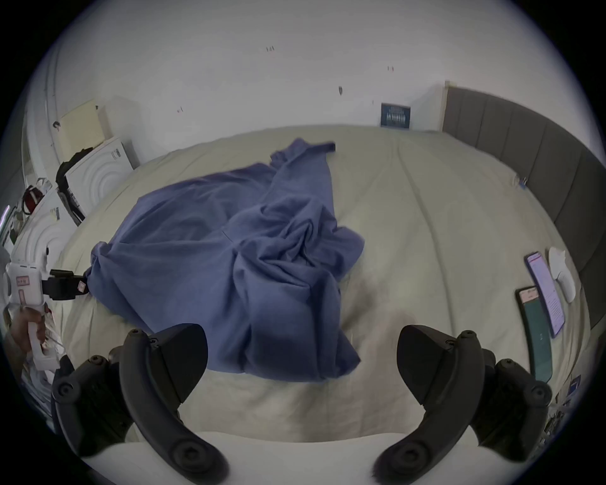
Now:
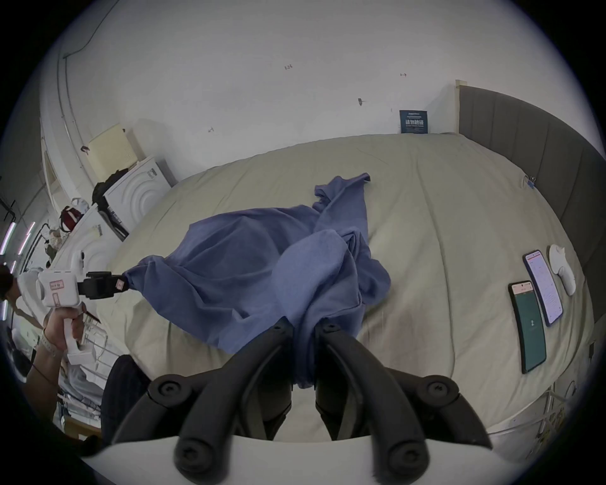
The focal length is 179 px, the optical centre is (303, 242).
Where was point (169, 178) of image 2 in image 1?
[132, 160]
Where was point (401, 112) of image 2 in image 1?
[383, 105]
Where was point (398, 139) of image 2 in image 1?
[376, 130]
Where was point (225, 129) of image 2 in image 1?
[194, 109]
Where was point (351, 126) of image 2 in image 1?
[327, 115]
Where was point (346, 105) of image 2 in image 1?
[325, 92]
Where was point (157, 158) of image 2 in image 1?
[124, 139]
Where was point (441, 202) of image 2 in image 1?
[428, 187]
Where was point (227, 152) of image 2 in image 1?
[193, 135]
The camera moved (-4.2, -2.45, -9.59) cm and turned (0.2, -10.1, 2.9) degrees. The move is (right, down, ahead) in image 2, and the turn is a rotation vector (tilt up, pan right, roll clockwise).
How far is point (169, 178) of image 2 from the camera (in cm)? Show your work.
Match in image 1: (132, 160)
Lens distortion: too large to triangulate
Depth ~ 132.6 cm
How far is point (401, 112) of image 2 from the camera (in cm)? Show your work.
Match in image 1: (383, 105)
Lens distortion: too large to triangulate
Depth ~ 73.2 cm
